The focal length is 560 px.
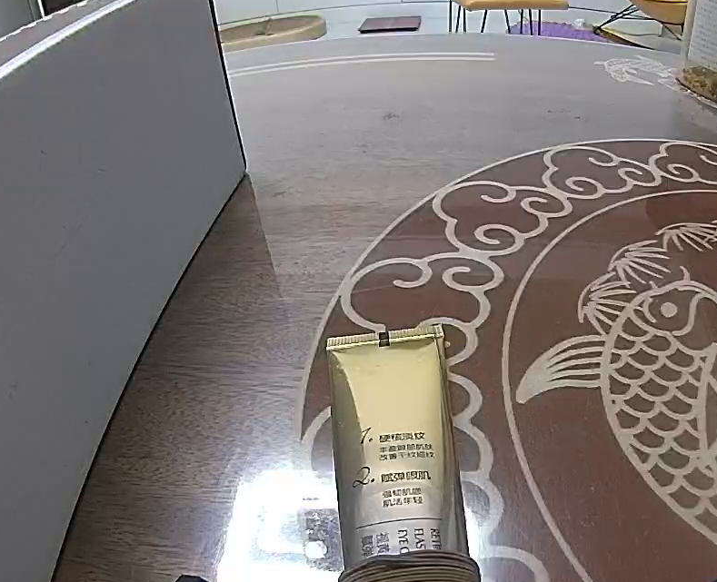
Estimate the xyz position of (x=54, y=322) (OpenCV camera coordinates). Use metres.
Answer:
(-0.084, 0.004, 0.139)

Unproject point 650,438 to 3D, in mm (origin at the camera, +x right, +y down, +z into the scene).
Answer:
(77, 37, 131)

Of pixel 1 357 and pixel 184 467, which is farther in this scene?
pixel 184 467

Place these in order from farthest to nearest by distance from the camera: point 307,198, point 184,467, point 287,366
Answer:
point 307,198
point 287,366
point 184,467

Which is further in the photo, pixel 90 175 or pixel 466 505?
pixel 90 175

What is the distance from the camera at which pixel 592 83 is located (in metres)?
0.333

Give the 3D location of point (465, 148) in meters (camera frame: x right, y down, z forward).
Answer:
(0.049, -0.071, 0.264)

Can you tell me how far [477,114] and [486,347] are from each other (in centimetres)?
17.7

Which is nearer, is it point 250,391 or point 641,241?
point 250,391

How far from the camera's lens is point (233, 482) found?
0.140 meters

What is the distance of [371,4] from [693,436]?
289.5 cm

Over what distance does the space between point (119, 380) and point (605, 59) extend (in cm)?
39.1

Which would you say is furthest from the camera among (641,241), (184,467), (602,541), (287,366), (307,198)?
(307,198)

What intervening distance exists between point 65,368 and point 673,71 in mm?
430

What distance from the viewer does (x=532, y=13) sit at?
1.825m

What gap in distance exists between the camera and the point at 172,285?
0.205 metres

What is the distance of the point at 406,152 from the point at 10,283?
0.623 ft

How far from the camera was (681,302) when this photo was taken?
6.65 inches

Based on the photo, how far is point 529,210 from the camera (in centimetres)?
21.7

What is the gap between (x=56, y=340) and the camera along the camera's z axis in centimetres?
14.0

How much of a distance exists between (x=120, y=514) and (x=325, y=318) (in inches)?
3.46

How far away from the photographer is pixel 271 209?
241 mm

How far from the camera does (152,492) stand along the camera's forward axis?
0.141m
